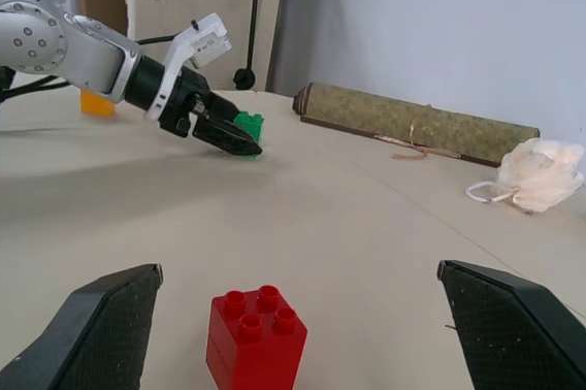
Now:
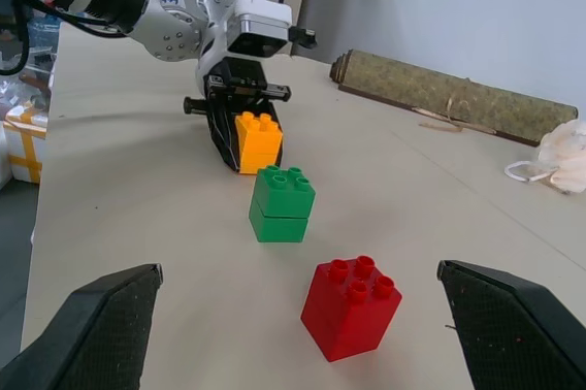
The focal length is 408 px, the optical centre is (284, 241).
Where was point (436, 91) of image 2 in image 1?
[398, 118]
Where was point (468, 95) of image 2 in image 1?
[430, 121]
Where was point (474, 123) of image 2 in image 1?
[437, 148]
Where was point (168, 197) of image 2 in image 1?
[85, 233]
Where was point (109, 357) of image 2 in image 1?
on the gripper
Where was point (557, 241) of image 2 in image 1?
[517, 262]
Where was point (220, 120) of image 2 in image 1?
moved
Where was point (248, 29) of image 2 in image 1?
moved
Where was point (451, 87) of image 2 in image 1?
[412, 113]
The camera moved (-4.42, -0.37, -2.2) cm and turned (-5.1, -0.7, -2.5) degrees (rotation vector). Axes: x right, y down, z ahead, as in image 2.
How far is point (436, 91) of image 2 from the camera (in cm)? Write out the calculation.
Match in image 1: (398, 118)
Lens distortion: small
With the camera's turn undone = (398, 118) rotated by (5.1, 0.7, 2.5) degrees = (413, 82)
Parallax in x = 413 - 436 = -23 px
Pixels from centre = 413 - 284 = 129 px
Depth = (focal length · move right - pixels from centre · move ahead) / parallax = (408 · (-4.42) - 129 · (-2.2)) / (-23) = (-1803.36 - (-283.8)) / (-23) = -1519.56 / (-23) = 66.1 cm
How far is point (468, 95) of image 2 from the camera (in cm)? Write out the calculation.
Match in image 1: (430, 121)
Lens distortion: small
With the camera's turn undone = (430, 121) rotated by (5.1, 0.7, 2.5) degrees = (446, 87)
Parallax in x = 446 - 468 = -22 px
Pixels from centre = 446 - 284 = 162 px
Depth = (focal length · move right - pixels from centre · move ahead) / parallax = (408 · (-4.42) - 162 · (-2.2)) / (-22) = (-1803.36 - (-356.4)) / (-22) = -1446.96 / (-22) = 65.8 cm
